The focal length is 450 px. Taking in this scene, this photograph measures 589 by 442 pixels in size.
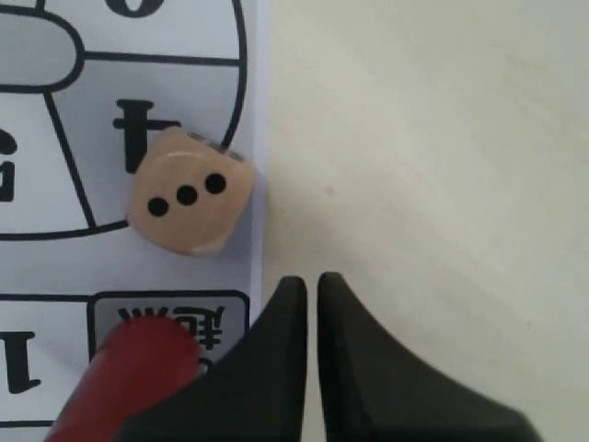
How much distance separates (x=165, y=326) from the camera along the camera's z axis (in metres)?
0.154

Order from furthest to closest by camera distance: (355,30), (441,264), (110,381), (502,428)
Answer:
(441,264) → (355,30) → (110,381) → (502,428)

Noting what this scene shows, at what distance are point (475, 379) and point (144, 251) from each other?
0.135 meters

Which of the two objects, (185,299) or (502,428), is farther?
(185,299)

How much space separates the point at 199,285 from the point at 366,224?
0.063 metres

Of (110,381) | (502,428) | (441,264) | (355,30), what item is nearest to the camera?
(502,428)

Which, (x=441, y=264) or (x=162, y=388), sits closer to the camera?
(x=162, y=388)

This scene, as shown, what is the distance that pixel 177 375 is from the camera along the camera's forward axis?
13.6 cm

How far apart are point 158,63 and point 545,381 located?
0.618 feet

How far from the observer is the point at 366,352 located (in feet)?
0.253

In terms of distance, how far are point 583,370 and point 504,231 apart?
72 millimetres

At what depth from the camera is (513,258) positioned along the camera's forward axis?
0.562ft

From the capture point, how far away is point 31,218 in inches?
5.78

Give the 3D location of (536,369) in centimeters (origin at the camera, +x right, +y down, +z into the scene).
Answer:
(9.6, 6.6, 18.2)

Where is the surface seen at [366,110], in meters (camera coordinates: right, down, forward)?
(0.025, -0.031, 0.153)

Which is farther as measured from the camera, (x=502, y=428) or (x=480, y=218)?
(x=480, y=218)

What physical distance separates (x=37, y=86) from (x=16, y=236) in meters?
0.048

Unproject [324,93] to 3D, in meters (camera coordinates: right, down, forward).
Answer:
(0.010, -0.036, 0.151)

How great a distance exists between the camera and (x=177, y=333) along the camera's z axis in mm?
154

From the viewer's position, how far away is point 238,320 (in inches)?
6.40

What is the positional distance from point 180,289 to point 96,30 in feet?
0.284

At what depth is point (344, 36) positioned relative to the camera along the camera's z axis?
0.484ft

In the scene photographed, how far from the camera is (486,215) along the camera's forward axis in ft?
0.546
